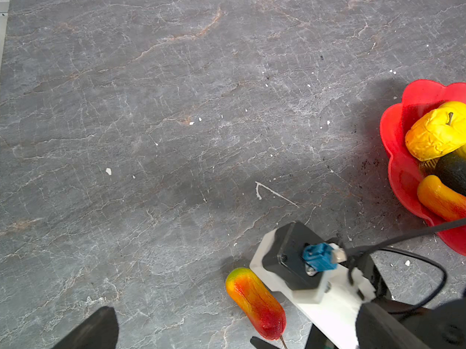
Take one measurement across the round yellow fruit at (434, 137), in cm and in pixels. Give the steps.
True span ≈ 5.9 cm
Edge pixels: (419, 119), (447, 153)
Span in pixels = √((447 - 419)² + (153 - 119)²) = 44 px
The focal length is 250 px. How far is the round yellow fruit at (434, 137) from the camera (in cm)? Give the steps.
Depth = focal length · true span / span in pixels = 250 · 5.9 / 44 = 33.5 cm
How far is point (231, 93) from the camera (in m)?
0.40
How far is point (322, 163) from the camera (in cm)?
37.6
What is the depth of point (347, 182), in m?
0.37
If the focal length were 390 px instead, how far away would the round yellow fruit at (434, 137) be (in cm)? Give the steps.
Depth = focal length · true span / span in pixels = 390 · 5.9 / 44 = 52.3 cm
